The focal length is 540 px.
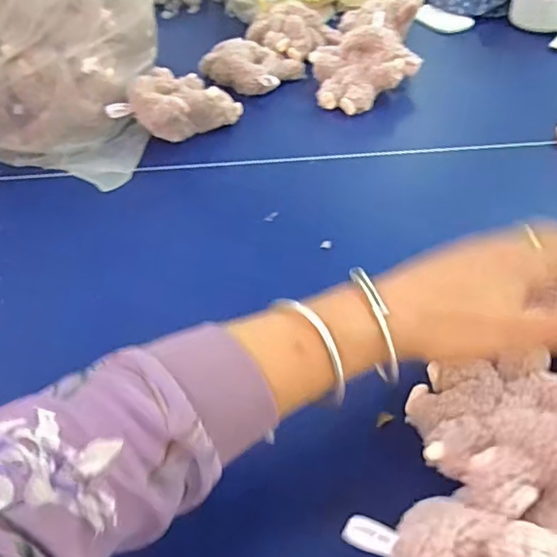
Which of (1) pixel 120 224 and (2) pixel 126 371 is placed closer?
(2) pixel 126 371

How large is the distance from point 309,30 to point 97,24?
29.7cm

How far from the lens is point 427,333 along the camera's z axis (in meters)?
0.298

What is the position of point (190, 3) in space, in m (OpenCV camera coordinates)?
(-0.151, -0.474, 0.929)

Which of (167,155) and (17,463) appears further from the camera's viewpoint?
(167,155)

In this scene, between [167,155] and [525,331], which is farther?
[167,155]

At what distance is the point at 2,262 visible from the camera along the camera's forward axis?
540 mm

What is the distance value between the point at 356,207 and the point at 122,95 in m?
0.310

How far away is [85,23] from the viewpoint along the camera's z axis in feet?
1.879

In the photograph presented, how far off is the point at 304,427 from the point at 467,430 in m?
0.118

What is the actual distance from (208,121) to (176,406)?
45.0 cm

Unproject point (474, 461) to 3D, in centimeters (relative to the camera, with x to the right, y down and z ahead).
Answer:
(10.8, 10.1, 29.8)

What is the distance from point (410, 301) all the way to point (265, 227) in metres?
0.379

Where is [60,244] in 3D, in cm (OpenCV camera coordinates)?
(-22.9, -3.6, 56.5)

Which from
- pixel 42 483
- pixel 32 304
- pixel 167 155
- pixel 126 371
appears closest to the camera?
pixel 42 483

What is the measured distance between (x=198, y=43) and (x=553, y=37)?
21.08 inches

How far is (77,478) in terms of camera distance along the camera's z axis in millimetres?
239

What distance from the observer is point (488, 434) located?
328mm

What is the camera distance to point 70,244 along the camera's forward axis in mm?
569

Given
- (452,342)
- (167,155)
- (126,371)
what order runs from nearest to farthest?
(126,371) → (452,342) → (167,155)

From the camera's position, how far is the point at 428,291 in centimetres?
29.6

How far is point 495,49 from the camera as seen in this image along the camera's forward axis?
0.758m

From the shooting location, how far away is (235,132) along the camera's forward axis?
66.3 cm
